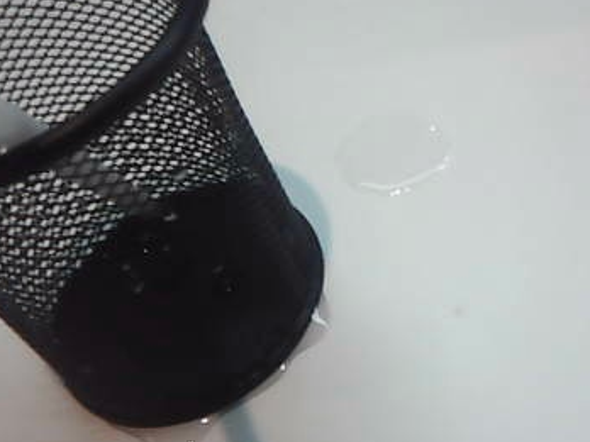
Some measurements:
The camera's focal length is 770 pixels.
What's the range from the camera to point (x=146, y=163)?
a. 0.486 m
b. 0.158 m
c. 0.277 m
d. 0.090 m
b

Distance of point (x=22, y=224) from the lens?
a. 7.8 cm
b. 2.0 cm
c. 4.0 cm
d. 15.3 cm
d

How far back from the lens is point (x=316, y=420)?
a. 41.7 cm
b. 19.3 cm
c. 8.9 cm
b

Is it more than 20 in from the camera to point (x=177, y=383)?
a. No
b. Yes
a

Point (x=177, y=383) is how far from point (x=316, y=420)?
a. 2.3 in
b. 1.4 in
b

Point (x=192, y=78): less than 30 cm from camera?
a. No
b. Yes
b

